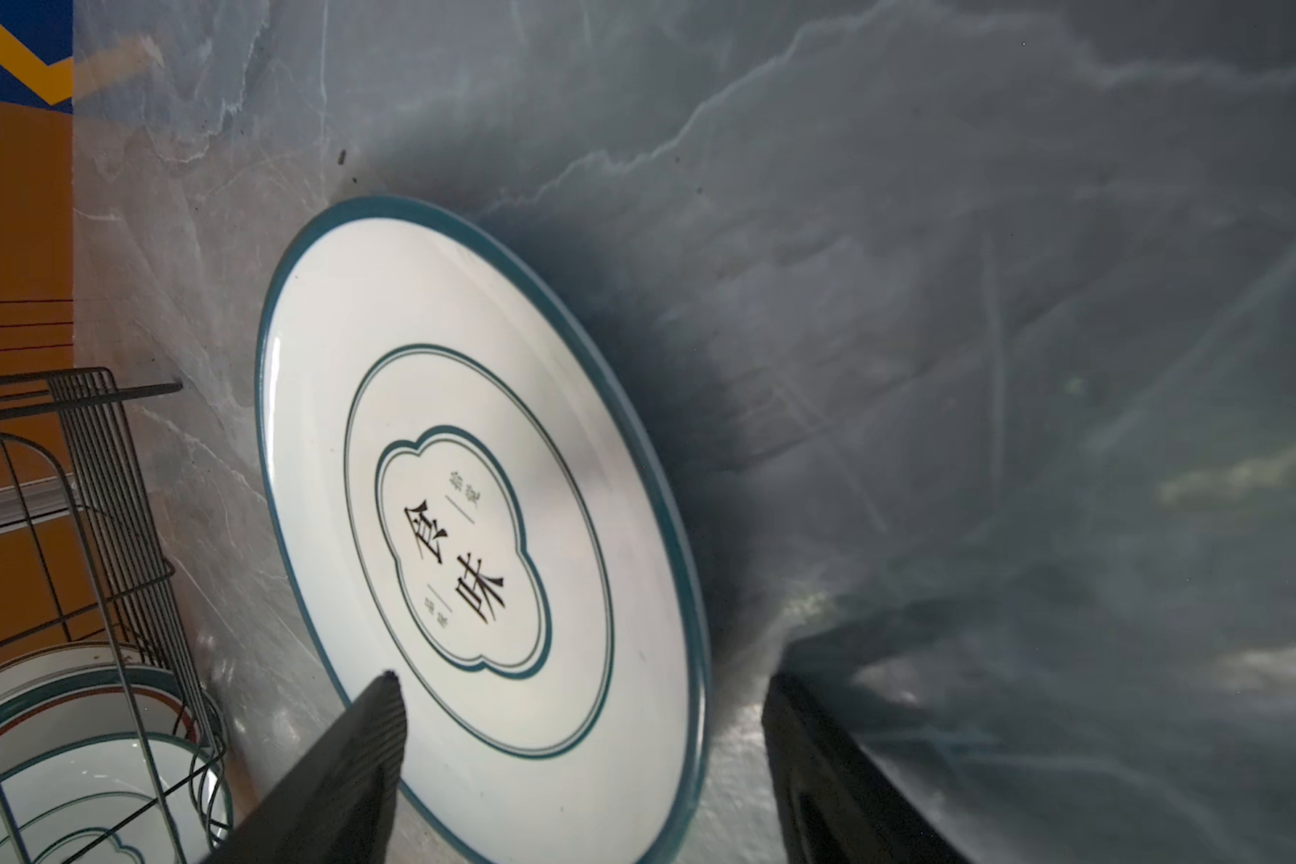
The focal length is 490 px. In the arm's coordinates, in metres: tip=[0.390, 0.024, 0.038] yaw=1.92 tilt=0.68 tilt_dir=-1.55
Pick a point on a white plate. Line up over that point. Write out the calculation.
White plate: at (485, 548)
Where the gripper would land: (628, 654)
Gap right in the image ≈ -0.049 m
Gap up in the image ≈ 0.006 m
Image right, in the arm's axes = (cos(yaw), sin(yaw)) = (cos(1.92), sin(1.92)) = (-0.342, 0.940)
Image up, in the arm's axes = (-sin(yaw), cos(yaw)) = (-0.940, -0.342)
Move = gap right · image right + gap up · image up = -0.049 · (-0.342, 0.940) + 0.006 · (-0.940, -0.342) = (0.011, -0.048) m
New position = tip + move = (0.390, 0.024) + (0.011, -0.048) = (0.401, -0.024) m
Length of the move = √(0.011² + (-0.048)²) = 0.049 m
Already lined up (within 0.02 m)? 0.049 ≥ 0.02, so no
